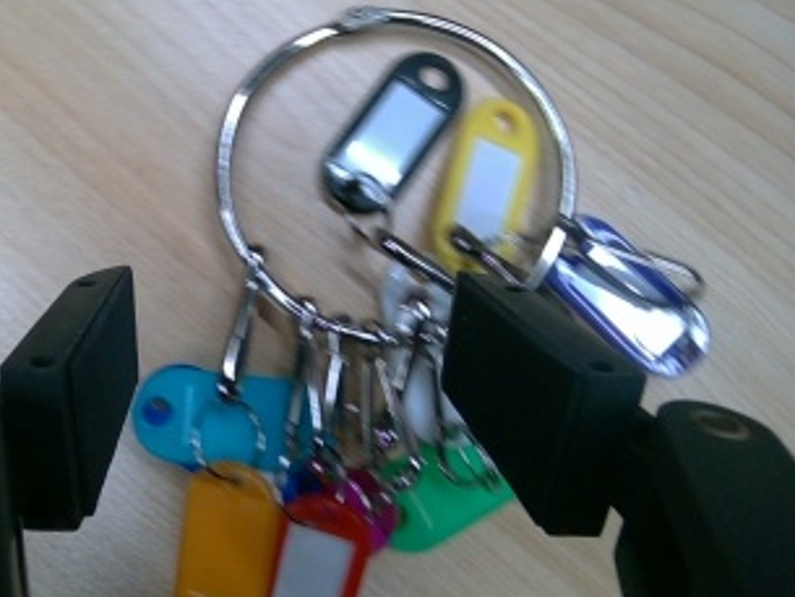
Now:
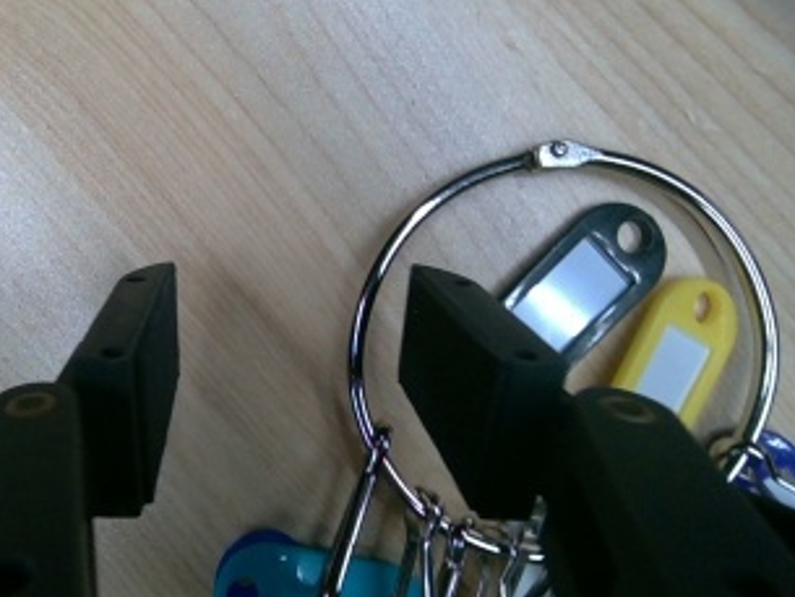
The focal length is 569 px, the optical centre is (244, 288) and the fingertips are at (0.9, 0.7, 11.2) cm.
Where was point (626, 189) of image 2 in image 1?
[423, 40]
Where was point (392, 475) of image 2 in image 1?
[271, 287]
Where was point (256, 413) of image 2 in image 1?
[154, 263]
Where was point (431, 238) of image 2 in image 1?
[277, 104]
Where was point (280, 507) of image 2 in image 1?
[186, 343]
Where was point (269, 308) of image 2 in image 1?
[153, 175]
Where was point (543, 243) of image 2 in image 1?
[367, 93]
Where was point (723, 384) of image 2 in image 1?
[538, 184]
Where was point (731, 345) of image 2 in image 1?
[536, 151]
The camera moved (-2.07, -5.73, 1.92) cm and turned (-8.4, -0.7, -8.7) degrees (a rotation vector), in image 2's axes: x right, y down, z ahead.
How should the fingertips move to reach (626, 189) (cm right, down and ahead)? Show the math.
Match in image 1: (423, 40)
Lens distortion: small
Without the rotation = (423, 40) rotated by (8.4, 0.7, 8.7) degrees = (490, -34)
Shift in y = -34 − 189 = -223 px
Pixels from centre = -34 − 288 = -322 px
Depth = (focal length × move down − pixels from centre × move ahead) ÷ shift = (569 × (-5.73) − (-322) × 1.92) ÷ (-223) = (-3260.37 − (-618.24)) ÷ (-223) = -2642.13 ÷ (-223) = 11.8 cm
Right of the camera = (x − centre x) × depth ÷ focal length = (626 − 244) × 11.8 ÷ 569 = 7.9 cm
Down from the camera = (y − centre y) × depth ÷ focal length = (189 − 288) × 11.8 ÷ 569 = -2.1 cm
From the fingertips = (right, down, depth) − fingertips = (7.9, -2.1, 11.8) − (0.9, 0.7, 11.2) = (7.0, -2.8, 0.6) cm
Is that point where the fingertips would close? no
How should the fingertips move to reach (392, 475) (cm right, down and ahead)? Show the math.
Match in image 1: (271, 287)
Lens distortion: small
Without the rotation = (271, 287) rotated by (8.4, 0.7, 8.7) degrees = (284, 208)
Shift in y = 208 − 475 = -267 px
Pixels from centre = 208 − 288 = -80 px
Depth = (focal length × move down − pixels from centre × move ahead) ÷ shift = (569 × (-5.73) − (-80) × 1.92) ÷ (-267) = (-3260.37 − (-153.6)) ÷ (-267) = -3106.77 ÷ (-267) = 11.6 cm
Right of the camera = (x − centre x) × depth ÷ focal length = (392 − 244) × 11.6 ÷ 569 = 3.0 cm
Down from the camera = (y − centre y) × depth ÷ focal length = (475 − 288) × 11.6 ÷ 569 = 3.8 cm
From the fingertips = (right, down, depth) − fingertips = (3.0, 3.8, 11.6) − (0.9, 0.7, 11.2) = (2.1, 3.1, 0.4) cm
Is that point where the fingertips would close? no
